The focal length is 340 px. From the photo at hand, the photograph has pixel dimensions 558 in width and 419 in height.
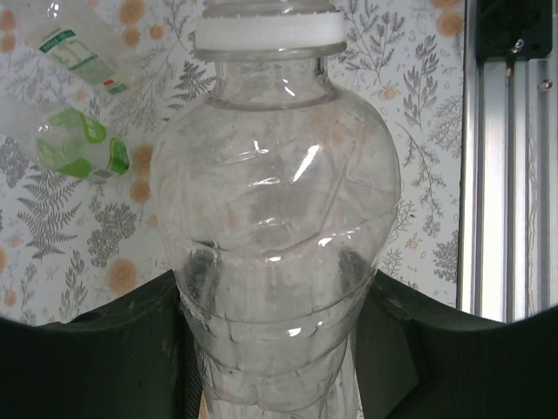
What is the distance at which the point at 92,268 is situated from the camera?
0.425 metres

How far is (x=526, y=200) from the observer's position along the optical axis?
13.64 inches

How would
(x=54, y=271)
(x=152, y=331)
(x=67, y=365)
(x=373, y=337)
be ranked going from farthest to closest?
1. (x=54, y=271)
2. (x=373, y=337)
3. (x=152, y=331)
4. (x=67, y=365)

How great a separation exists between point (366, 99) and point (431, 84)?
2.84 inches

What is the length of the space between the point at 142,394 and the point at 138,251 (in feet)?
1.223

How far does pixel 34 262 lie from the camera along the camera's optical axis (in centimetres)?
44.2

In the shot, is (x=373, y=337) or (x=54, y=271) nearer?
(x=373, y=337)

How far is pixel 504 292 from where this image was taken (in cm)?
33.8

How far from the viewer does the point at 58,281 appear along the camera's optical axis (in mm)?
431

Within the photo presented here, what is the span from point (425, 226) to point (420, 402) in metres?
0.322

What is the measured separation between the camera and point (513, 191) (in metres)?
0.350

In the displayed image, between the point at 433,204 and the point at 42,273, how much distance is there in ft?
1.589

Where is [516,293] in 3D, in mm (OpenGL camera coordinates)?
(240, -83, -336)

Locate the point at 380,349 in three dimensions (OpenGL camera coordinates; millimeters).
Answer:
(26, -35, -85)

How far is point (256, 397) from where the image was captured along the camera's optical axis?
7.2cm

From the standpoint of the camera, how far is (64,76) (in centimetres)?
47.5

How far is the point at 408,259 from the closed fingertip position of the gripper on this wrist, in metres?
0.253

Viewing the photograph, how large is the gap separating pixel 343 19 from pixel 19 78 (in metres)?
0.461

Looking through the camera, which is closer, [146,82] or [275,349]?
[275,349]

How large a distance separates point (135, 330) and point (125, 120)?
1.440 feet

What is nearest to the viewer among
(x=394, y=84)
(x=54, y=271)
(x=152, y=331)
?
(x=152, y=331)

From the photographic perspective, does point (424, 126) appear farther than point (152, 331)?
Yes

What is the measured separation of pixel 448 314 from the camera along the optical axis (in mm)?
75

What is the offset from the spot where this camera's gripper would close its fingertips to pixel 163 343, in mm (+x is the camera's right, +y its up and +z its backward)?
(-28, -13, 67)

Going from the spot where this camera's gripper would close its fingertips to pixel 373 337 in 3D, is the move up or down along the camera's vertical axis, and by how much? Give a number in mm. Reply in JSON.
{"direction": "down", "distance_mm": 17}

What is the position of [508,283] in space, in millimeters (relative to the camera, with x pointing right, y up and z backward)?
(234, -73, -339)

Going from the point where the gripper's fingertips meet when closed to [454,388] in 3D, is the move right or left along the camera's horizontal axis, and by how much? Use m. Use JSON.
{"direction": "right", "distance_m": 0.028}
